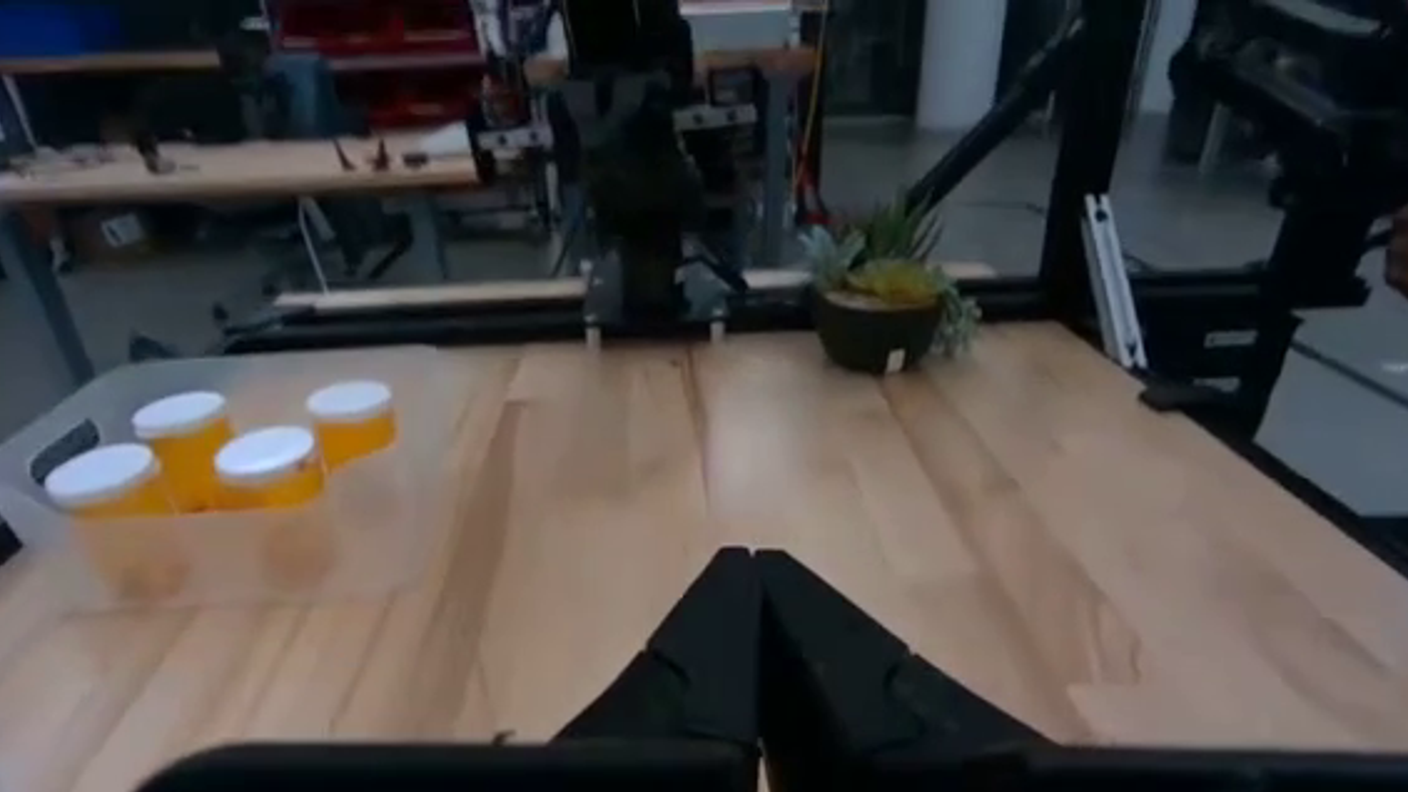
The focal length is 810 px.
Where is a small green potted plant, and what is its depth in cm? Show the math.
Pixel: (895, 312)
Endpoints: (862, 218), (912, 364)
Size in pixels = sqrt((912 - 862)^2 + (364 - 218)^2) = 154 px
Real size: about 12.0 cm
Distance = focal length * real size / size in pixels = 810 * 12.0 / 154 = 63.1 cm
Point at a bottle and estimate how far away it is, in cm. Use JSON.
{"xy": [180, 424], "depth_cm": 42.4}
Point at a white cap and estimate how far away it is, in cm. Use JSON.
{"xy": [110, 471], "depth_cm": 37.3}
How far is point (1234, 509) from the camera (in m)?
0.446
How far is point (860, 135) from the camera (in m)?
4.633
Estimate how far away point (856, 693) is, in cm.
6.7
